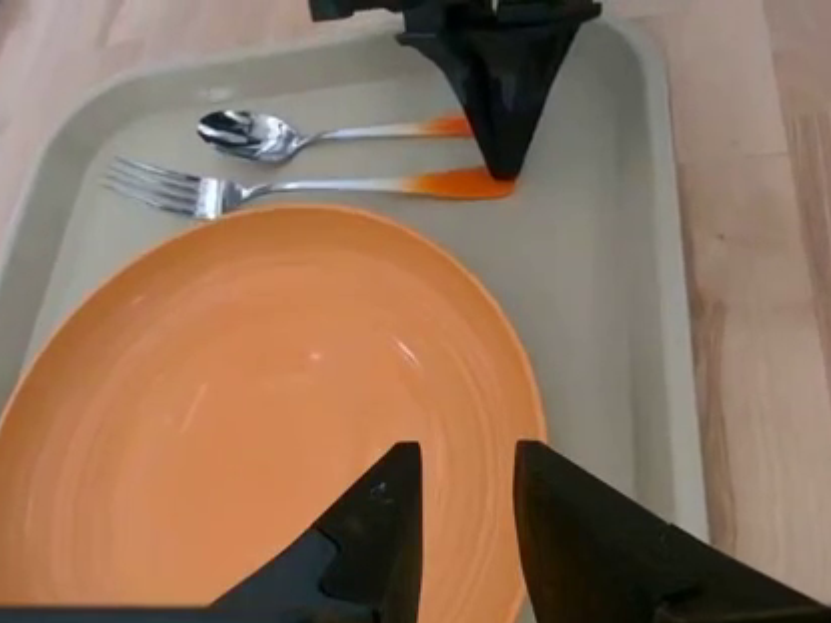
Q1. wrist camera vertical offset from the gripper's centerline to the tray located at (573, 247)
A1. 0.5 centimetres up

Q2. Is the fork located at (173, 191) left or right of the robot hand?
A2. left

Q3. how far away is the fork located at (173, 191) from the camera in this shot
A3. 38.2 centimetres

Q4. Sideways and up-down adjustment to point the claw at the spoon located at (253, 137)?
A4. 9.8 centimetres to the left, 5.3 centimetres up

Q5. How far would my fingertips travel in a straight line to get to the plate located at (297, 341)?
A5. 21.5 centimetres

Q6. how much up/down does the arm need to go, in the end effector's frame, to face the fork located at (173, 191) straight on
A6. 2.3 centimetres up

Q7. tcp to the spoon located at (253, 137) along the approach axis, how far
A7. 28.9 centimetres

